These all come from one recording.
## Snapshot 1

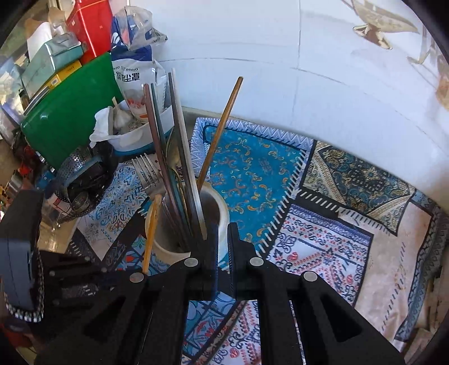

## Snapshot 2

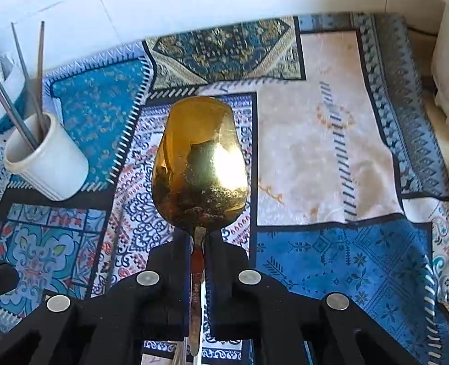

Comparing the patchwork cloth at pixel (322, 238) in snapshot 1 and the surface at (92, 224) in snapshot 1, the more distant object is the surface at (92, 224) in snapshot 1.
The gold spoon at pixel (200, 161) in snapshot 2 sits 3 in from the camera.
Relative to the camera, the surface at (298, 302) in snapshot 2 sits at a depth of 3 in.
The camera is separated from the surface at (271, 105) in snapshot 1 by 10 in.
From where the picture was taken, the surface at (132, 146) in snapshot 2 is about 14 in away.
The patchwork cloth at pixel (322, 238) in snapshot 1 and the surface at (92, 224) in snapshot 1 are 16 in apart.
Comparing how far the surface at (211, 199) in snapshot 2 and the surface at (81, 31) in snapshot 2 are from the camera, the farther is the surface at (81, 31) in snapshot 2.
